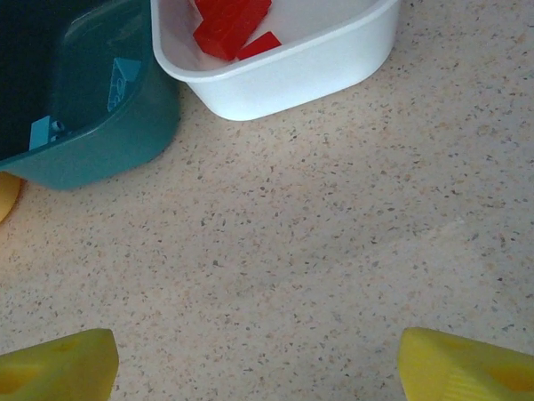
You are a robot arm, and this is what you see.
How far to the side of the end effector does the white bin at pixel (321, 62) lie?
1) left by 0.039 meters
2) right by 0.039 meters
2
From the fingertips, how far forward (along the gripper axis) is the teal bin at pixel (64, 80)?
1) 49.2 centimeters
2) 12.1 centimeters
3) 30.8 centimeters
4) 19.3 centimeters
3
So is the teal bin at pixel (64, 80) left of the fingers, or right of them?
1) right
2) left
2
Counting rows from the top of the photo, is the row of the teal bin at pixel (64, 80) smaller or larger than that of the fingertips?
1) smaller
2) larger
1
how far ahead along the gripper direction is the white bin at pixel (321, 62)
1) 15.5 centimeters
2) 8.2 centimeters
1
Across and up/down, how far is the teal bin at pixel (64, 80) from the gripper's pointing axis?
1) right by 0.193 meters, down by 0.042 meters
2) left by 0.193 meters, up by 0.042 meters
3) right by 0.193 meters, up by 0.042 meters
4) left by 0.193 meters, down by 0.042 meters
2
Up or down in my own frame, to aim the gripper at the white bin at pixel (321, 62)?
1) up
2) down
1
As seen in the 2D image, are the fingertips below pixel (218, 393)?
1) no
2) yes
1
